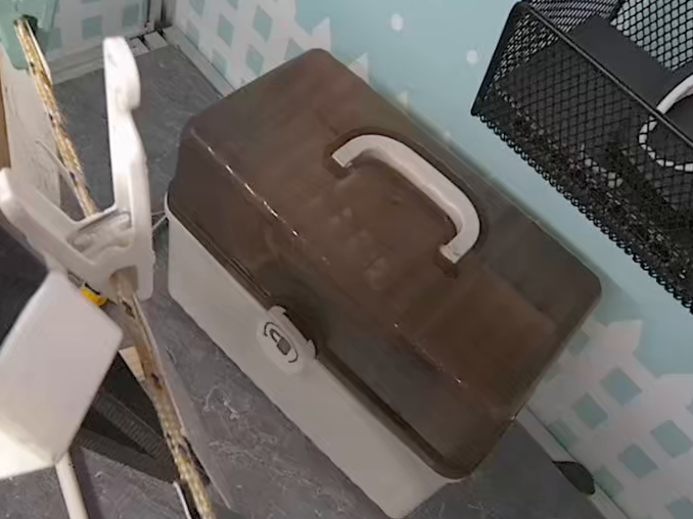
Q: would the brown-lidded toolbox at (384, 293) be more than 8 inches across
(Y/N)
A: Y
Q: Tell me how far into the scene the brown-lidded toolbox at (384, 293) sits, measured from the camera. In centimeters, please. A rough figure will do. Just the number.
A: 48
